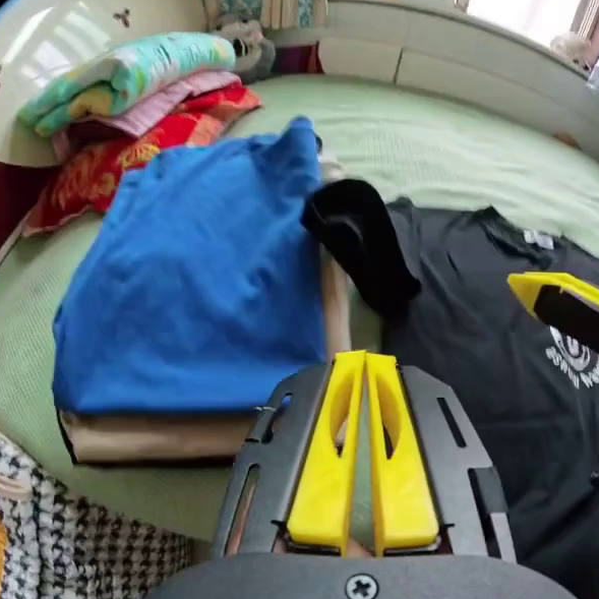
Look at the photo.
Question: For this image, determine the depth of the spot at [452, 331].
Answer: 0.308 meters.

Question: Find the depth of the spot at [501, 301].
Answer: 0.333 meters.

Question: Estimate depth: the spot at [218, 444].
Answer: 0.210 meters.

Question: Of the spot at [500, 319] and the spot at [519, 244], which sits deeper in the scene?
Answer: The spot at [519, 244].

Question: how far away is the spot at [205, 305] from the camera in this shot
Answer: 0.246 meters.

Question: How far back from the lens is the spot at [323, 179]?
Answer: 0.321 meters.

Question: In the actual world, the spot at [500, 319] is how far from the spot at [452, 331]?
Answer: 0.083 meters.

